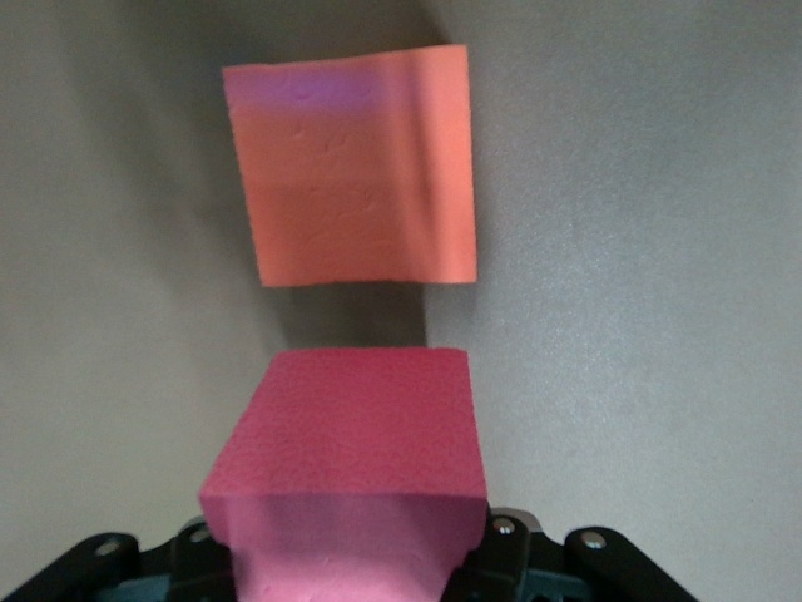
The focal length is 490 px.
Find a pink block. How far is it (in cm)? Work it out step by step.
Position in the image: (343, 492)
Edges: (209, 475), (483, 475)
Apparent size = 483 − 209 = 274 px
Real size ≈ 6.1 cm
Depth = focal length × real size ÷ apparent size = 490 × 6.1 ÷ 274 = 10.9 cm
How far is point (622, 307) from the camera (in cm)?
19.2
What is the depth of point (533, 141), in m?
0.174
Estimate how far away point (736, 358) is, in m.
0.194
